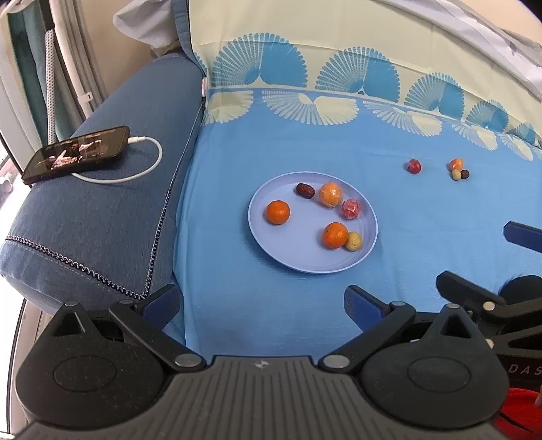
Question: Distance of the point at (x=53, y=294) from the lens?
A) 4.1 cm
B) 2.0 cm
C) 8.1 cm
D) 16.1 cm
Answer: D

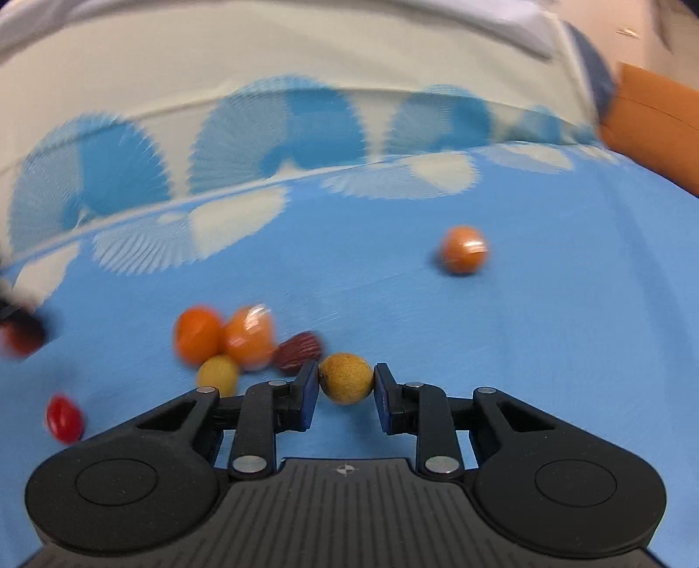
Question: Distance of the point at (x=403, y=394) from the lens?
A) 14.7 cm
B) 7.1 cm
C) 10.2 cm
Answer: C

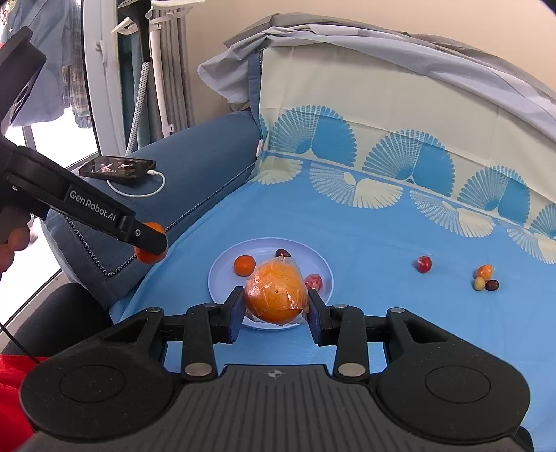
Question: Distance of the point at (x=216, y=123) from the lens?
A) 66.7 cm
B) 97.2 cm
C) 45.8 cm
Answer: A

